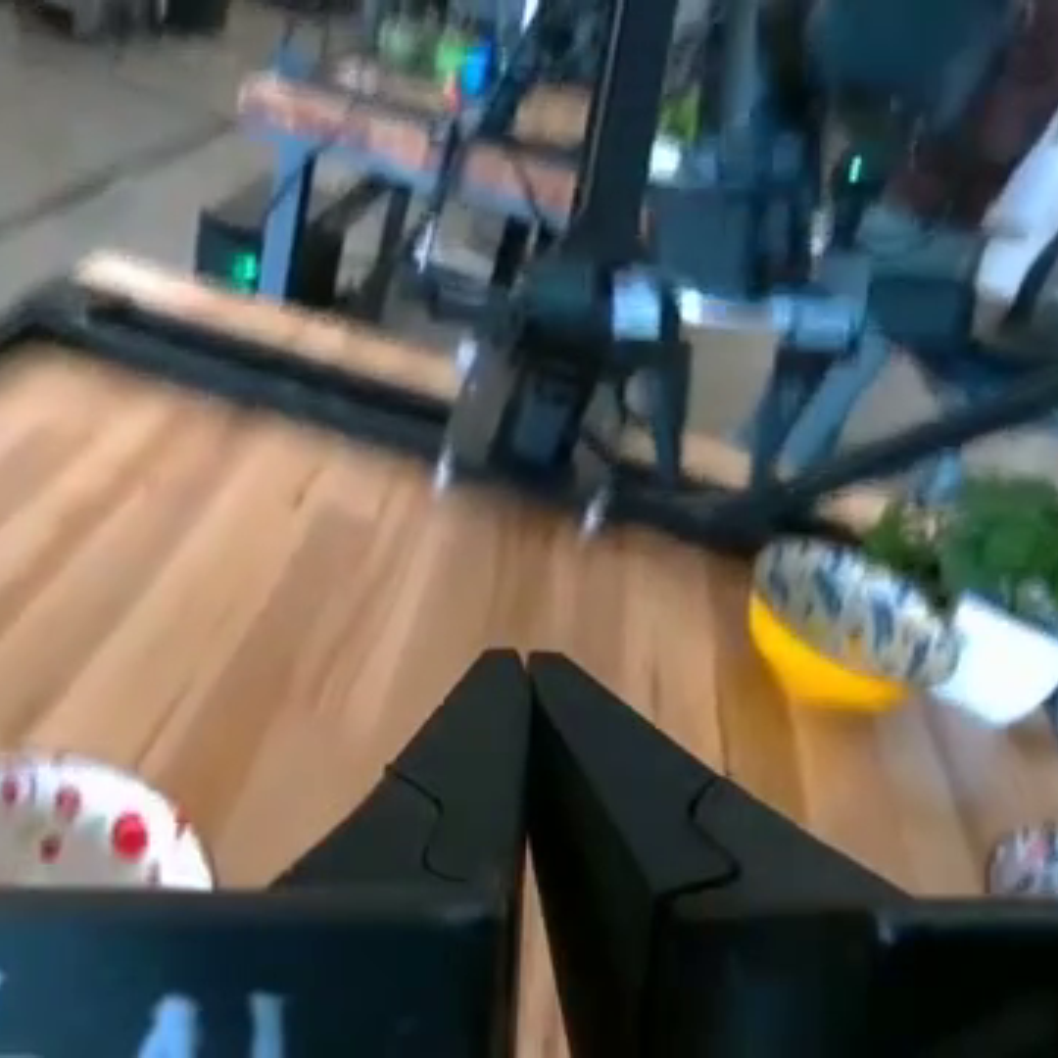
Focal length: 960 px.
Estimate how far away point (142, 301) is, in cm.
74.1
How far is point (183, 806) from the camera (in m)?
0.39
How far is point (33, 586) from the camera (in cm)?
47.6
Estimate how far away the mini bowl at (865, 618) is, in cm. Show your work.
Real size ≈ 12.7 cm
Edge pixels: (758, 555), (954, 669)
Size in pixels = √((954 - 758)² + (669 - 555)²) = 227 px
Distance from the camera = focal length × real size / size in pixels = 960 × 12.7 / 227 = 53.7 cm
